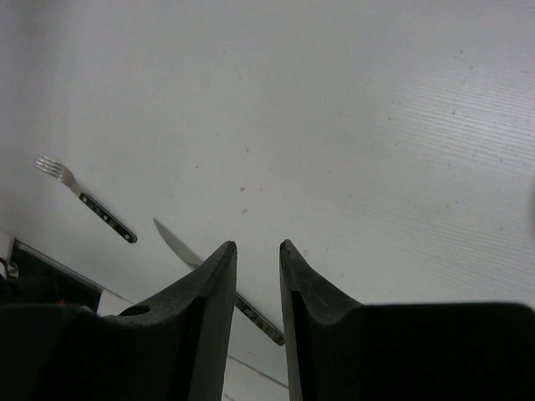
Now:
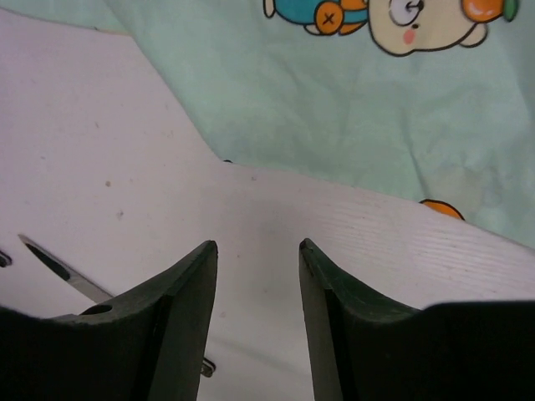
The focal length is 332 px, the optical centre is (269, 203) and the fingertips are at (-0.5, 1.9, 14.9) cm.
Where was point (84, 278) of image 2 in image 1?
[197, 259]
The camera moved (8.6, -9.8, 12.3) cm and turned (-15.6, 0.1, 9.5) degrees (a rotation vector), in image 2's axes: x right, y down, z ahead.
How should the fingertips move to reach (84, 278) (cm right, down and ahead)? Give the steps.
Same point in image 1: (197, 259)
Lens distortion: small
Without the rotation = (197, 259) rotated by (15.6, -0.1, -9.5) degrees = (200, 179)
Parallax in x = 200 - 84 = 116 px
Pixels from centre = 200 - 269 = -69 px
Depth = (focal length * move right - pixels from centre * move ahead) / parallax = (332 * 8.6 - (-69) * 12.3) / 116 = (2855.2 - (-848.7)) / 116 = 3703.9 / 116 = 31.9 cm
Right of the camera ≈ -18.0 cm
Down from the camera ≈ 7.4 cm
From the fingertips = (right, down, depth) - fingertips = (-18.0, 7.4, 31.9) - (-0.5, 1.9, 14.9) = (-17.5, 5.5, 17.0) cm
Would the fingertips close on that exact spot? no
